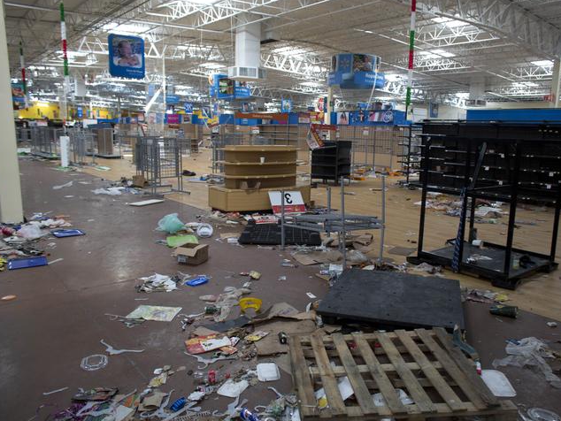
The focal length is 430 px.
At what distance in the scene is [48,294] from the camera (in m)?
4.53

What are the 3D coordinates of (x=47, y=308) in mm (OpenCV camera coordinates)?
(-2269, 952, 4184)

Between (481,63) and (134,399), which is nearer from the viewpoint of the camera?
(134,399)

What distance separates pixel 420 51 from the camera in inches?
1079

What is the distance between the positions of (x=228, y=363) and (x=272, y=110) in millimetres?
51752

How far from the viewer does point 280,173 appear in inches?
370

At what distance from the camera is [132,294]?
461 centimetres

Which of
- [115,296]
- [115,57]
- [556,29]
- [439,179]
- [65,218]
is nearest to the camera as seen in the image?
[115,296]

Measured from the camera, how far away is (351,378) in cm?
278

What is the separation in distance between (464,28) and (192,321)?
2292 centimetres

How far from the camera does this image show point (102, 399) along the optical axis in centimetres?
275

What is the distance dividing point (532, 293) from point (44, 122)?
3264 centimetres

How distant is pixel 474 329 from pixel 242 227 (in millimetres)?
4726

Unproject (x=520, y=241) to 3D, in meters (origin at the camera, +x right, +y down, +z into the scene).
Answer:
(4.05, 0.53, 7.24)

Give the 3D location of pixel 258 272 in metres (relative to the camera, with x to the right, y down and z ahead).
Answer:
(-0.27, 0.77, 5.33)

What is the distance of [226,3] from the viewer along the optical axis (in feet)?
63.3

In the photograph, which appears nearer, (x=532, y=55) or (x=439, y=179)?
(x=439, y=179)

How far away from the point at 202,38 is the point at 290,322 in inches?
1006

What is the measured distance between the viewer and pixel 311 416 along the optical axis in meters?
2.41

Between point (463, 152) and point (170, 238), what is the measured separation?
4.50 m

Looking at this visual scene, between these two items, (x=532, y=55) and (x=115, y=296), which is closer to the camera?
(x=115, y=296)

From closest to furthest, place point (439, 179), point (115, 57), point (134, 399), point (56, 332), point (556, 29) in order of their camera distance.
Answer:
point (134, 399)
point (56, 332)
point (439, 179)
point (115, 57)
point (556, 29)

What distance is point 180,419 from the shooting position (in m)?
2.59
